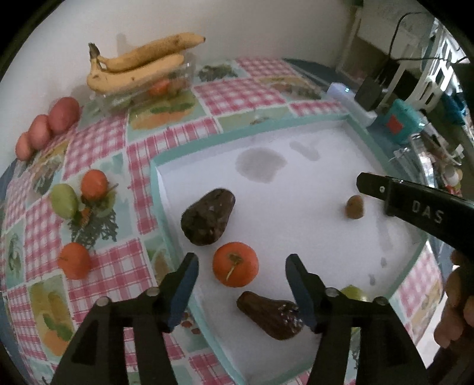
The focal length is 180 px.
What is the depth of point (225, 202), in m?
0.155
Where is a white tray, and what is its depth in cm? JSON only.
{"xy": [293, 213], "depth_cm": 18.1}
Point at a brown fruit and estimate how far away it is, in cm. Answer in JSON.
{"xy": [354, 207], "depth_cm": 17.1}
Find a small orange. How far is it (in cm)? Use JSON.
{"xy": [94, 183], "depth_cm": 15.1}
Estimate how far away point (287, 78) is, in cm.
31.7
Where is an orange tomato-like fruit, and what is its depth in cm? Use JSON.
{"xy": [234, 262], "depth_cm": 12.7}
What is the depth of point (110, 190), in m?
0.177
